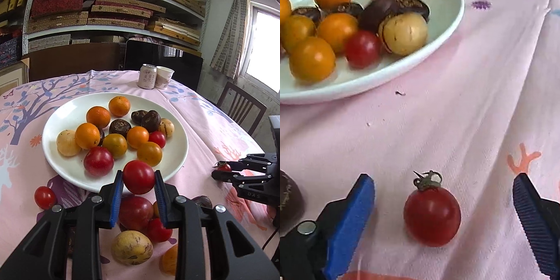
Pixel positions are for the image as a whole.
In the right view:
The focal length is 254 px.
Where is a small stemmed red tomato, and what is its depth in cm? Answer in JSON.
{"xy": [431, 215], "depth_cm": 10.9}
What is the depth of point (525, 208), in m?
0.097
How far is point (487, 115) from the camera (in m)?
0.179
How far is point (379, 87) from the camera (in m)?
0.195
